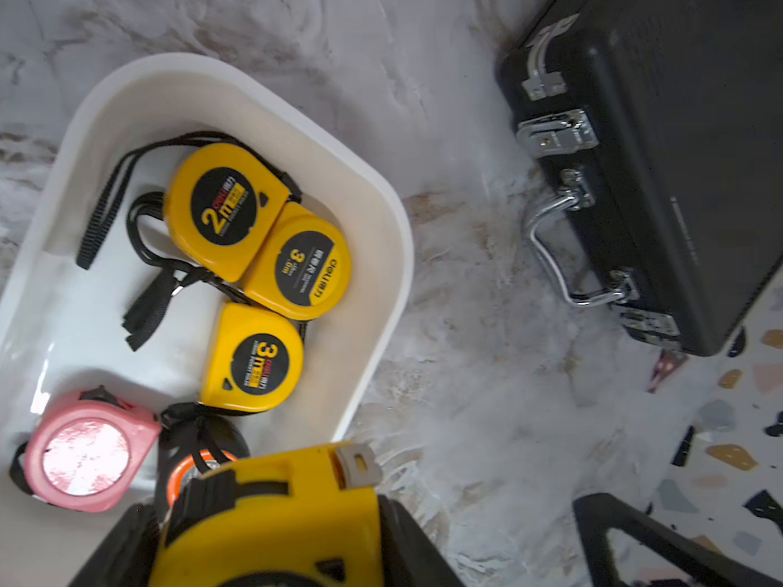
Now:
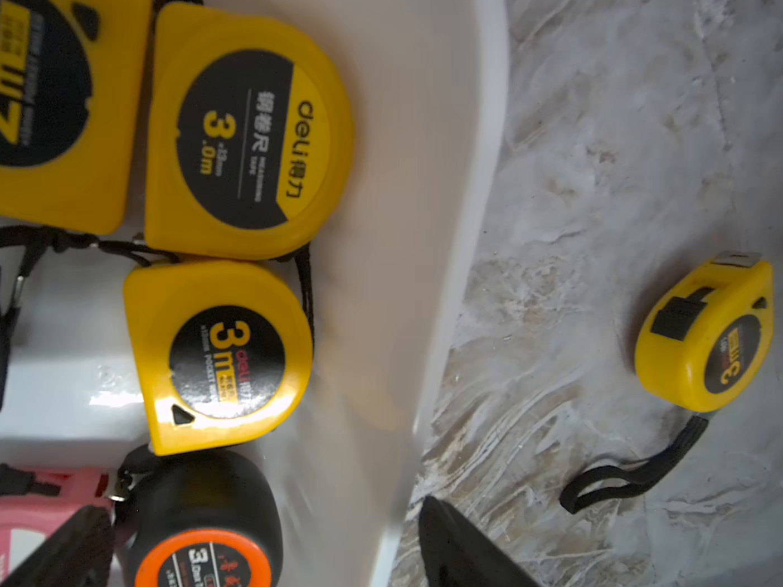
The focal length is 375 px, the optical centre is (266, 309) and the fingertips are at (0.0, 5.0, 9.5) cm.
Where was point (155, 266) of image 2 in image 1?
[240, 304]
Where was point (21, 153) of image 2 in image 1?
[217, 238]
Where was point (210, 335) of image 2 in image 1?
[258, 347]
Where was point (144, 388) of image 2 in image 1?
[212, 364]
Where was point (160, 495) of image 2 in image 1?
[188, 431]
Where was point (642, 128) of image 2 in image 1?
[470, 319]
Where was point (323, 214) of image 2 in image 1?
[326, 308]
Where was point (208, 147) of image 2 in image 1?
[289, 262]
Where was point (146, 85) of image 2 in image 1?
[271, 228]
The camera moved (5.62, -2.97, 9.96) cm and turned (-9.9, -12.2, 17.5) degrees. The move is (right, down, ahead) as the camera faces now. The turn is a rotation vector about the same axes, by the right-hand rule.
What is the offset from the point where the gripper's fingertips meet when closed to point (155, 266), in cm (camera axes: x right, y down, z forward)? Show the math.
Same point in image 1: (240, 304)
Lens distortion: small
Corrected for the turn = (240, 304) rotated by (9.9, 12.2, -17.5) degrees = (309, 235)
Parallax in x = 309 - 155 = 154 px
Pixels from centre = 309 - 266 = 43 px
Depth = (focal length * move right - pixels from centre * move ahead) / parallax = (375 * 5.62 - 43 * 9.96) / 154 = (2107.5 - 428.28) / 154 = 1679.22 / 154 = 10.9 cm
Right of the camera = (x - centre x) * depth / focal length = (155 - 266) * 10.9 / 375 = -3.2 cm
Down from the camera = (y - centre y) * depth / focal length = (266 - 309) * 10.9 / 375 = -1.2 cm
Offset = (right, down, depth) - fingertips = (-3.2, -1.2, 10.9) - (0.0, 5.0, 9.5) = (-3.2, -6.2, 1.4) cm
Between the fingers? no
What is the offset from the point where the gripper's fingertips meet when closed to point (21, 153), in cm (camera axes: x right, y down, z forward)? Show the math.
Same point in image 1: (217, 238)
Lens distortion: small
Corrected for the turn = (217, 238) rotated by (9.9, 12.2, -17.5) degrees = (266, 177)
Parallax in x = 266 - 21 = 245 px
Pixels from centre = 266 - 266 = 0 px
Depth = (focal length * move right - pixels from centre * move ahead) / parallax = (375 * 5.62 - 0 * 9.96) / 245 = (2107.5 - 0) / 245 = 2107.5 / 245 = 8.6 cm
Right of the camera ~ -5.6 cm
Down from the camera ~ -3.4 cm
Offset = (right, down, depth) - fingertips = (-5.6, -3.4, 8.6) - (0.0, 5.0, 9.5) = (-5.6, -8.4, -0.9) cm
Between the fingers? no
